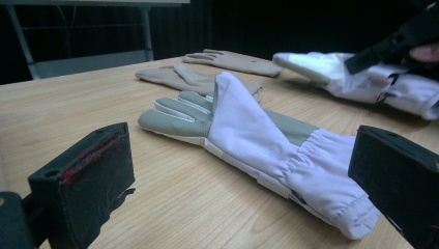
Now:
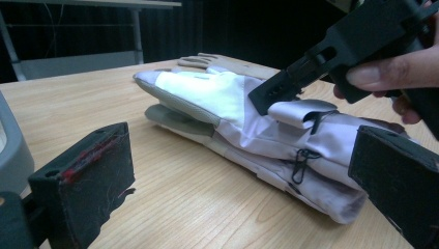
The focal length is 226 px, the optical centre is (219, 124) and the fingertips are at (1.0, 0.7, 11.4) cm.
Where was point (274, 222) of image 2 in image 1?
[272, 232]
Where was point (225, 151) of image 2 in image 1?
[222, 154]
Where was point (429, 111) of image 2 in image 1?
out of view
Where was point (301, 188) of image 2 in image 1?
[306, 197]
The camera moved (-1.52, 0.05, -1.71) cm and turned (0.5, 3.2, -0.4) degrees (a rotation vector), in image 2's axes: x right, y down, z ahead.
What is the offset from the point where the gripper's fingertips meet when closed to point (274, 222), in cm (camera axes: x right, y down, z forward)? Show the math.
Same point in image 1: (272, 232)
Lens distortion: small
Corrected for the turn = (272, 232) rotated by (-0.5, -3.2, 0.4) degrees = (258, 234)
Parallax in x = 258 - 274 = -16 px
Pixels from centre = 258 - 219 = 39 px
Depth = (focal length * move right - pixels from centre * move ahead) / parallax = (226 * (-1.52) - 39 * (-1.71)) / (-16) = (-343.52 - (-66.69)) / (-16) = -276.83 / (-16) = 17.3 cm
Right of the camera = (x - centre x) * depth / focal length = (274 - 219) * 17.3 / 226 = 4.2 cm
Down from the camera = (y - centre y) * depth / focal length = (222 - 124) * 17.3 / 226 = 7.5 cm
From the fingertips = (right, down, depth) - fingertips = (4.2, 7.5, 17.3) - (1.0, 0.7, 11.4) = (3.2, 6.8, 5.9) cm
Between the fingers? no
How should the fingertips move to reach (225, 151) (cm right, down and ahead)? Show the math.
Same point in image 1: (222, 154)
Lens distortion: small
Corrected for the turn = (222, 154) rotated by (-0.5, -3.2, 0.4) degrees = (209, 156)
Parallax in x = 209 - 225 = -16 px
Pixels from centre = 209 - 219 = -10 px
Depth = (focal length * move right - pixels from centre * move ahead) / parallax = (226 * (-1.52) - (-10) * (-1.71)) / (-16) = (-343.52 - 17.1) / (-16) = -360.62 / (-16) = 22.5 cm
Right of the camera = (x - centre x) * depth / focal length = (225 - 219) * 22.5 / 226 = 0.6 cm
Down from the camera = (y - centre y) * depth / focal length = (151 - 124) * 22.5 / 226 = 2.7 cm
From the fingertips = (right, down, depth) - fingertips = (0.6, 2.7, 22.5) - (1.0, 0.7, 11.4) = (-0.4, 2.0, 11.1) cm
Between the fingers? no
